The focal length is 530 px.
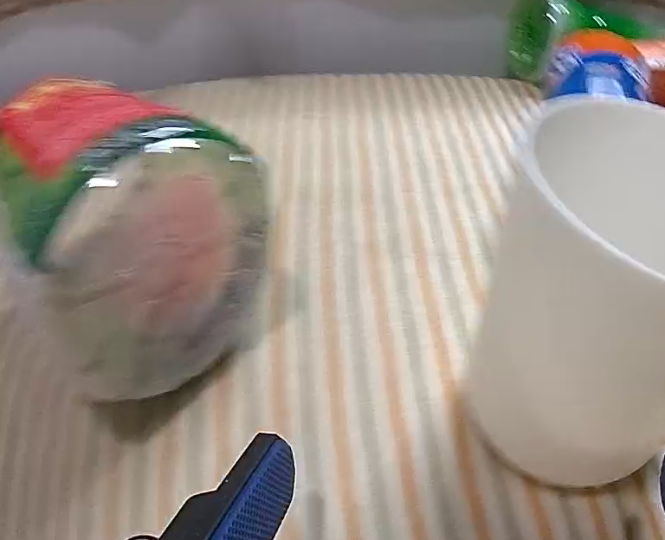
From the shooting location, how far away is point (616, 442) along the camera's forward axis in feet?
0.38

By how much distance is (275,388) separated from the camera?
0.564ft

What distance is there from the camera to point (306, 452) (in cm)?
15.6

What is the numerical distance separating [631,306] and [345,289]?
0.416 ft

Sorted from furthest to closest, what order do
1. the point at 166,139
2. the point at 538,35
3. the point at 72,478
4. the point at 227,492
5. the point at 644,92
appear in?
the point at 538,35
the point at 644,92
the point at 72,478
the point at 166,139
the point at 227,492

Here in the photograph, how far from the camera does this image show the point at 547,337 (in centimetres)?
10.7

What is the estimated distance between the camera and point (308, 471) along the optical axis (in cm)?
15.1

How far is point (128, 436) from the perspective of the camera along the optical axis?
0.16 meters

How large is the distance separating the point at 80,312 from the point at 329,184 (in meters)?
0.15

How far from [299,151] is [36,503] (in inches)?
7.76

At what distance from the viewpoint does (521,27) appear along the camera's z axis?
0.33 m

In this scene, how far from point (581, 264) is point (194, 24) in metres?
0.33

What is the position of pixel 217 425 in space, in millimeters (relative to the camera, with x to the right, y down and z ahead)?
(-38, 48, 163)

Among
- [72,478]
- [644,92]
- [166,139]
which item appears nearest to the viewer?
[166,139]

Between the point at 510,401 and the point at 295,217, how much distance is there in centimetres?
13.0

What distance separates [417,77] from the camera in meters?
0.33

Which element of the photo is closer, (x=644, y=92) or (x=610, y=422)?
(x=610, y=422)

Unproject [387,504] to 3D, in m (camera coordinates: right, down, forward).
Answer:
(0.013, 0.068, 0.143)

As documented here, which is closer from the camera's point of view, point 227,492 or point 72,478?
point 227,492

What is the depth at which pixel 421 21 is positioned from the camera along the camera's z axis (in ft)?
1.11

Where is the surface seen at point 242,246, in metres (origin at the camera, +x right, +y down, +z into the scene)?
(-0.027, -0.007, 0.158)

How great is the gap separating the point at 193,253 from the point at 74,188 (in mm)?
41

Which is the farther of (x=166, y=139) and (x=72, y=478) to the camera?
(x=72, y=478)
